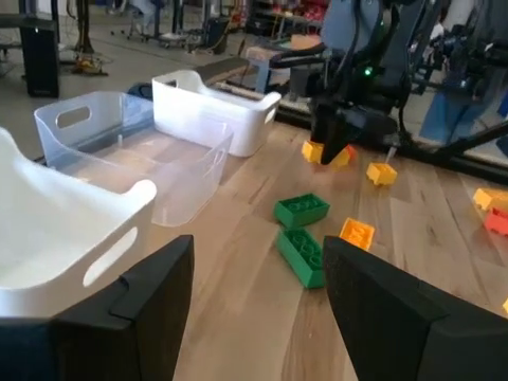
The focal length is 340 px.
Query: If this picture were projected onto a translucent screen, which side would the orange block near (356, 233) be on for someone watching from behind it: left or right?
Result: Left
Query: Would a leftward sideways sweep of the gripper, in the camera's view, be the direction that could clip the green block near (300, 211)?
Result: No
